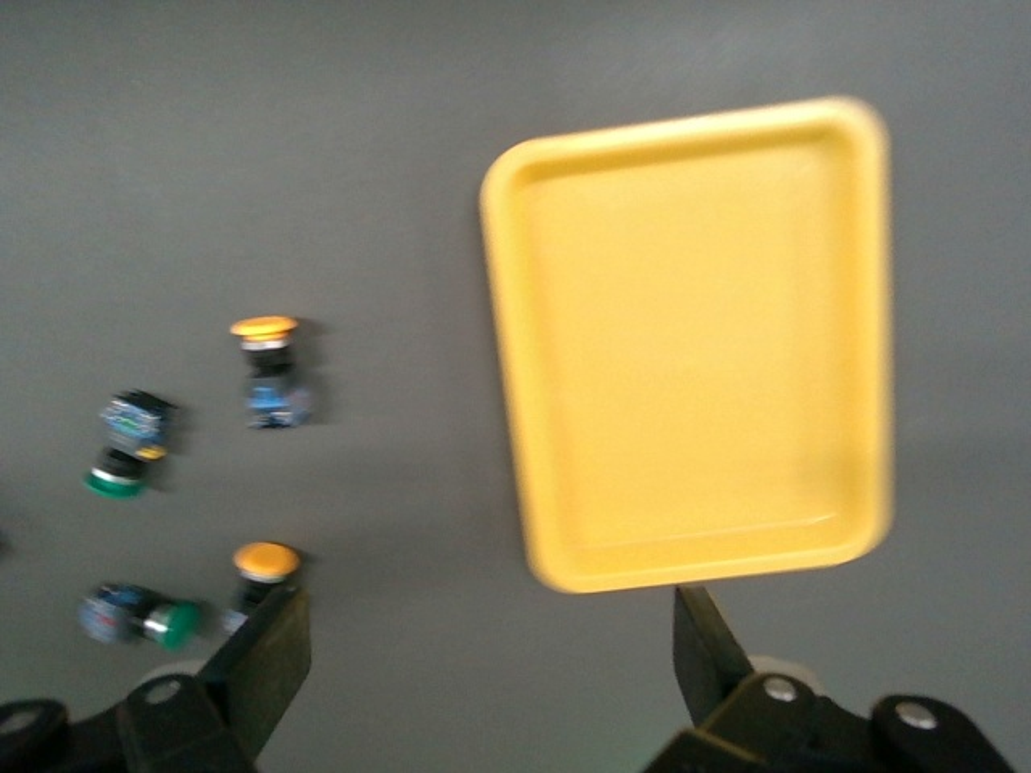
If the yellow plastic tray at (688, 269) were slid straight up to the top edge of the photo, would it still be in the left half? no
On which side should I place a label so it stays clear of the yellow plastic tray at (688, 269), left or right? left
